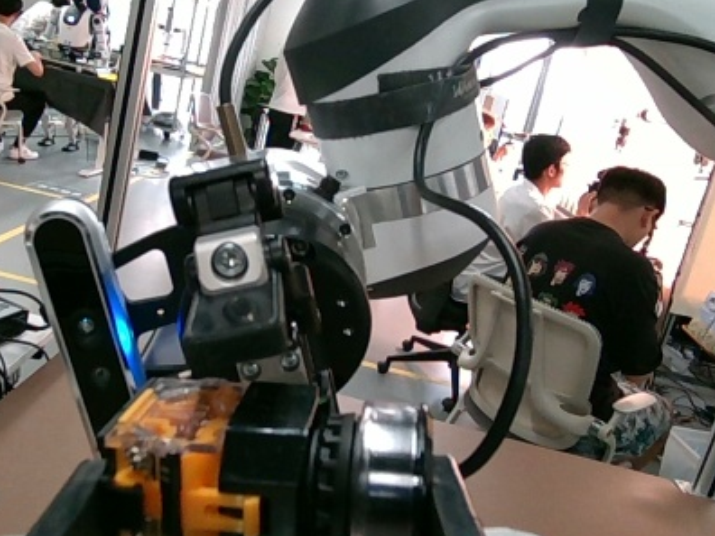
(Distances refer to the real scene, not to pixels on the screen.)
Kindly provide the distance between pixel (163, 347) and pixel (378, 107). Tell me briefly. My estimate is 18.7 centimetres.
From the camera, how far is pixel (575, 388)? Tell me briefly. Roughly 203.8 centimetres.
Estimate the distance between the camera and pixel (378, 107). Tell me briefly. About 37.8 centimetres from the camera.
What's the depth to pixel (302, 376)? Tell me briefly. That's 19.2 centimetres.
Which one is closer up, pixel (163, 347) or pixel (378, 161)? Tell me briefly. That would be pixel (163, 347).
